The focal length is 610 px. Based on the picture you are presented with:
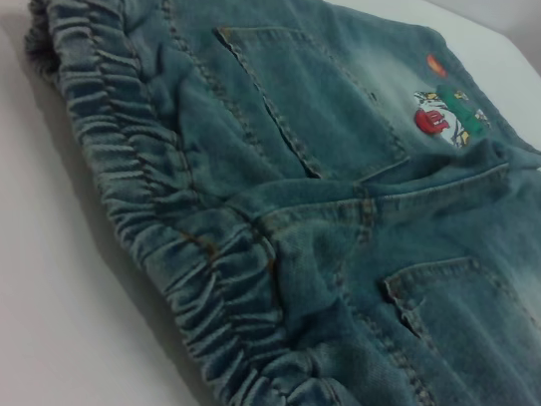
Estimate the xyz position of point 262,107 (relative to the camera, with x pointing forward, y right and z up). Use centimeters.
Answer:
(36.0, -0.5, 5.7)

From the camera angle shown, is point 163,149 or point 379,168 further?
point 379,168

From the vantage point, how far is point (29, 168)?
23.3cm

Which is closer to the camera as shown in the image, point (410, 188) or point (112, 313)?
point (112, 313)

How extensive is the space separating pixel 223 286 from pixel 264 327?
23 millimetres

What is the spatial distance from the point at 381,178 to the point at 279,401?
0.232 m

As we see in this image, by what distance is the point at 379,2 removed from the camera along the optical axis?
62.7 centimetres

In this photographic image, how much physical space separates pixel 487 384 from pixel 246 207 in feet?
0.566

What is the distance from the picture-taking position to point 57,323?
0.205 meters

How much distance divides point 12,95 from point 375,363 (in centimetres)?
18.8

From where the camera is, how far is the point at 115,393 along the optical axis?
0.203m

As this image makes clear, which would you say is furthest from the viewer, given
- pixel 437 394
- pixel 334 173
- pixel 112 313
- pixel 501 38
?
pixel 501 38

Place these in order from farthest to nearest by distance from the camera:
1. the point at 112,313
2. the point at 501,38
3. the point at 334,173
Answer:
the point at 501,38, the point at 334,173, the point at 112,313

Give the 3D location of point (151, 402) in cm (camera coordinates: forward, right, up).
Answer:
(20.9, -4.0, -6.8)

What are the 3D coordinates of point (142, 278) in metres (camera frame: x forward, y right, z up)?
(0.236, -0.049, -0.029)

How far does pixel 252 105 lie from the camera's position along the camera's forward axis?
353mm

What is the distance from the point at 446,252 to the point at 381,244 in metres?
0.078

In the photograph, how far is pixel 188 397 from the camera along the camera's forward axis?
21.9cm

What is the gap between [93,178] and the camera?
0.817ft

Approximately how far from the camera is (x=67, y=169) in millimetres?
244

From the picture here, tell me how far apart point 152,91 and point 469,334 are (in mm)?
219

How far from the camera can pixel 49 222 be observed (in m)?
0.225

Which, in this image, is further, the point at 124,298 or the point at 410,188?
the point at 410,188
